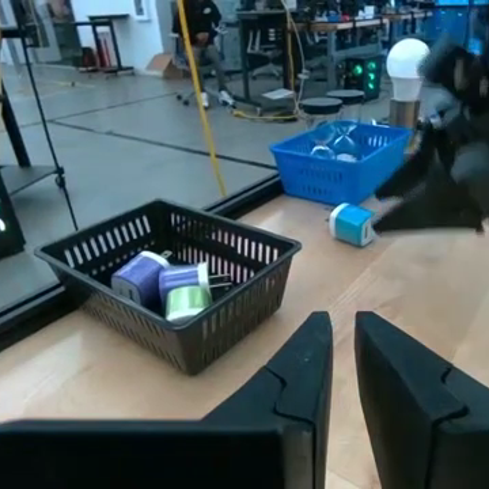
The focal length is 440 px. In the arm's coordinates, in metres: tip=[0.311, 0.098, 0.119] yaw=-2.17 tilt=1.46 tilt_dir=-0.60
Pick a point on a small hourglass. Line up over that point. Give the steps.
Small hourglass: at (319, 107)
Where the gripper would land: below the image
Gap right in the image ≈ 0.012 m
Gap up in the image ≈ 0.406 m
Image right, in the arm's axes = (cos(yaw), sin(yaw)) = (cos(-2.17), sin(-2.17)) = (-0.564, -0.826)
Image up, in the arm's axes = (-sin(yaw), cos(yaw)) = (0.826, -0.564)
Move = gap right × image right + gap up × image up = 0.012 × (-0.564, -0.826) + 0.406 × (0.826, -0.564) = (0.329, -0.239) m
Goal = tip + move = (0.311, 0.098) + (0.329, -0.239) = (0.640, -0.141) m
Distance to move = √(0.329² + (-0.239)²) = 0.407 m
Already lined up (within 0.02 m)? 0.407 ≥ 0.02, so no
